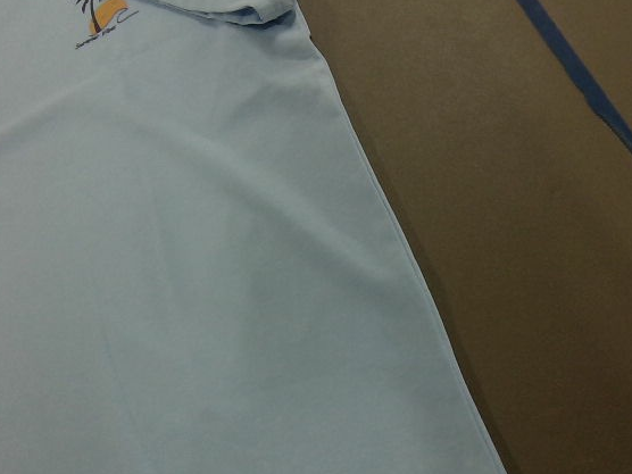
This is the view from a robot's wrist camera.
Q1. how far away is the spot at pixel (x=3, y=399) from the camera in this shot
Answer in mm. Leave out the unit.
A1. 355

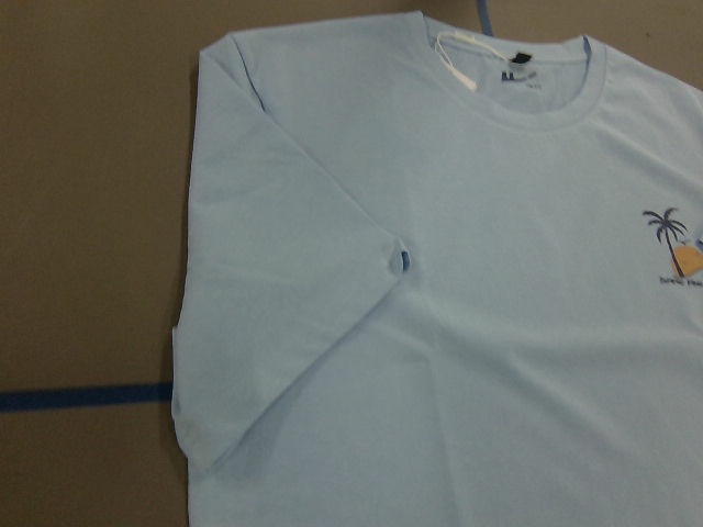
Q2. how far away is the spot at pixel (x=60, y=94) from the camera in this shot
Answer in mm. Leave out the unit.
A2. 306

